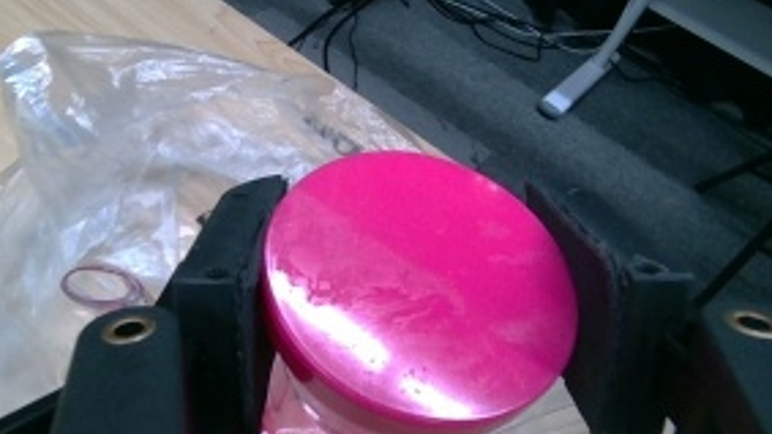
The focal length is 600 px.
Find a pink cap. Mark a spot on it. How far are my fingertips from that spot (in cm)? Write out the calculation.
Where the fingertips would meet: at (397, 214), depth ~ 11.2 cm
Pink cap: at (421, 301), depth ~ 7.4 cm
Forward = object depth - fingertip depth = 7.4 - 11.2 = -3.8 cm
Right of the fingertips ~ 0.0 cm
Down from the fingertips ~ 0.9 cm
Distance = sqrt(forward**2 + right**2 + down**2) = sqrt((-3.8)**2 + 0.0**2 + 0.9**2) = 3.9 cm
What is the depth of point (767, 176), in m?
1.709
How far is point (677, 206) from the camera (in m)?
1.520
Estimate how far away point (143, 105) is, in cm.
26.9
